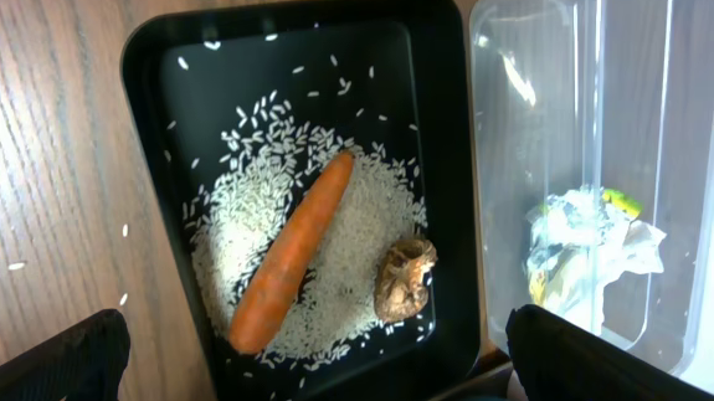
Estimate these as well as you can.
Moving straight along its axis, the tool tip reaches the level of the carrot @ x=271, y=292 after 113 mm.
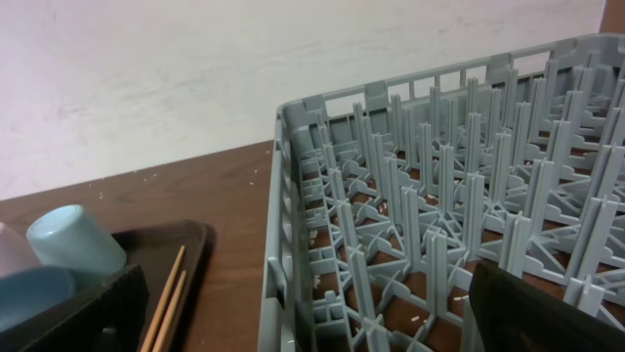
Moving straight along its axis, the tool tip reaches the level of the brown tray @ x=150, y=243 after 260 mm.
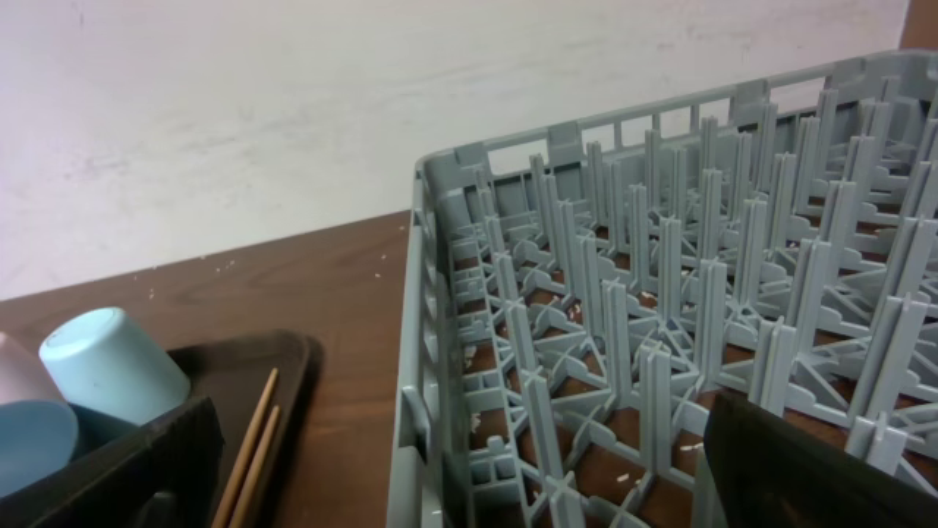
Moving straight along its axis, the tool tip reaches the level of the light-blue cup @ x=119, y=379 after 202 mm.
